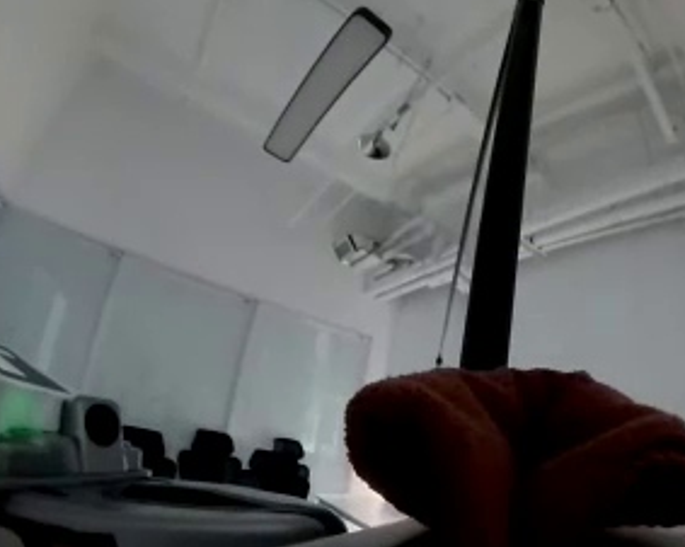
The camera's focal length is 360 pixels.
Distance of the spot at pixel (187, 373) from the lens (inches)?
122.9in
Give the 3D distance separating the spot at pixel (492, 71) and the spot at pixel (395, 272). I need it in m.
2.036m
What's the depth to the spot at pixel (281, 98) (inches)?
123.2in
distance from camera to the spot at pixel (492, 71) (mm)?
2166mm
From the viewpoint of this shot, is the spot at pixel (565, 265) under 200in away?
Yes
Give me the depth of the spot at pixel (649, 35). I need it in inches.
54.1in
